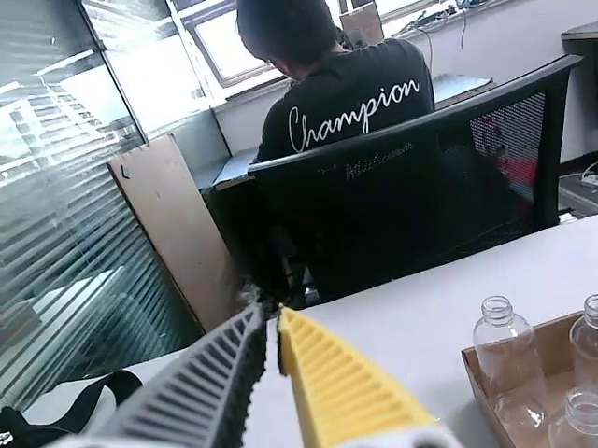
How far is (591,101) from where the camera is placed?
2062mm

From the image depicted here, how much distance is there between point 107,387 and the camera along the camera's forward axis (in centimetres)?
58.3

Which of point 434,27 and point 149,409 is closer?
point 149,409

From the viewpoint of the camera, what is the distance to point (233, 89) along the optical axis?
2.18m

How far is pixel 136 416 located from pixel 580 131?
253.2 cm

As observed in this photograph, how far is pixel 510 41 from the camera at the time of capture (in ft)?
6.82

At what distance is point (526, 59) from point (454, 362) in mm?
2178

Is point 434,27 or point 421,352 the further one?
point 434,27

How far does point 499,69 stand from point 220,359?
2408 mm

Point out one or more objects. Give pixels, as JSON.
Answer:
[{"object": "bottle", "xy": [502, 348]}]

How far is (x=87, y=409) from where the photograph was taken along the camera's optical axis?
0.55m

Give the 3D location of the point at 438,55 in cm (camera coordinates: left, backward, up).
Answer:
(-68.3, -208.6, 84.9)

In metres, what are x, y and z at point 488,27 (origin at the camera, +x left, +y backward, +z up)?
(-0.913, -2.054, 0.972)

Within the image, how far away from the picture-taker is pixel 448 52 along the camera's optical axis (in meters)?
2.09

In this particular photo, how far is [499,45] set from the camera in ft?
6.83

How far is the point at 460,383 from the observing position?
0.40m

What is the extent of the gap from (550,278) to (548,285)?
0.01 meters

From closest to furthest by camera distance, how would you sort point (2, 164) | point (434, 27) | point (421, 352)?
point (421, 352) < point (2, 164) < point (434, 27)
